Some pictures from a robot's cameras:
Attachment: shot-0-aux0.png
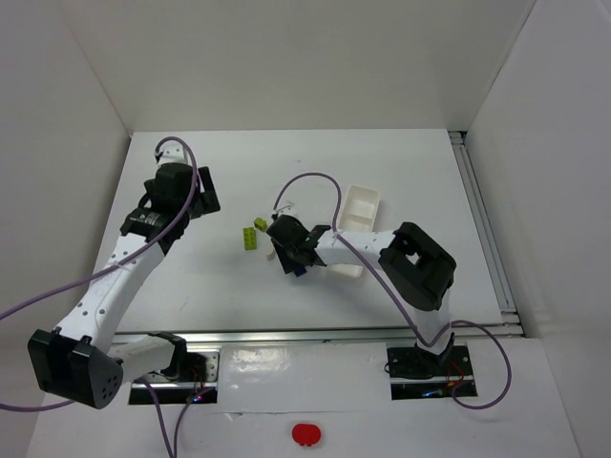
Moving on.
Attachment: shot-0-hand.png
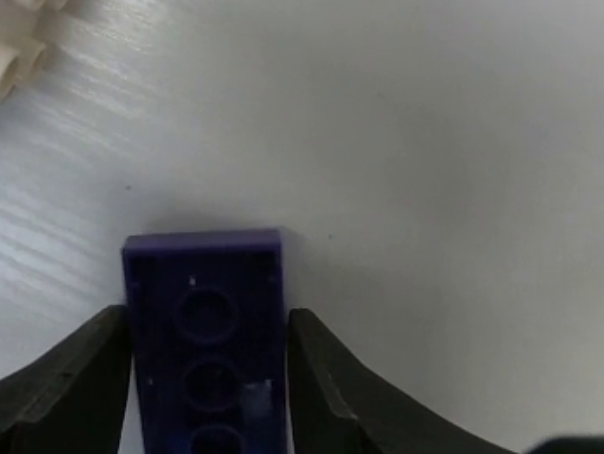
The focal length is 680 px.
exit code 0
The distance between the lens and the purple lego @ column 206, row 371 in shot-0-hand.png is 13.9 cm.
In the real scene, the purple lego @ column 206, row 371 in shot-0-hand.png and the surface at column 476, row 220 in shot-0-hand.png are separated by 6.5 cm, point to point.
